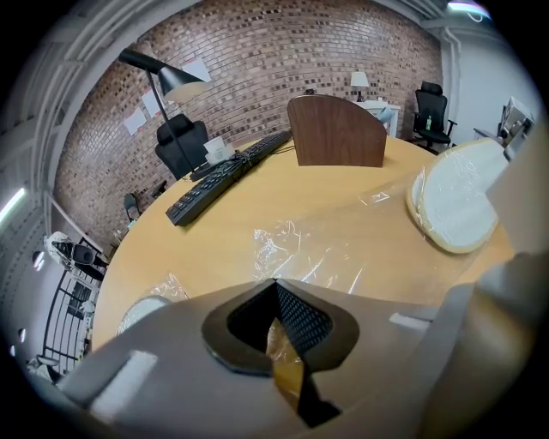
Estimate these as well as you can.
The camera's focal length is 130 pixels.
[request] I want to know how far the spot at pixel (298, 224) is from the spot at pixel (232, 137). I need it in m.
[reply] Looks like 1.553 m.
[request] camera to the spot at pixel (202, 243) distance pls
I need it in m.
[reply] 0.181 m from the camera.
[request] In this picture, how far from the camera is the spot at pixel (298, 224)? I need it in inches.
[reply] Close to 6.1 in.
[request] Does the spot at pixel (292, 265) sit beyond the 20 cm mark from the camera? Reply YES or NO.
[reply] NO
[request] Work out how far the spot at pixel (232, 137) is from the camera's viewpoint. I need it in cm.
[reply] I'd say 130.3 cm.
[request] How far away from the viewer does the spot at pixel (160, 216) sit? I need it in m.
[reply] Looks like 0.315 m.
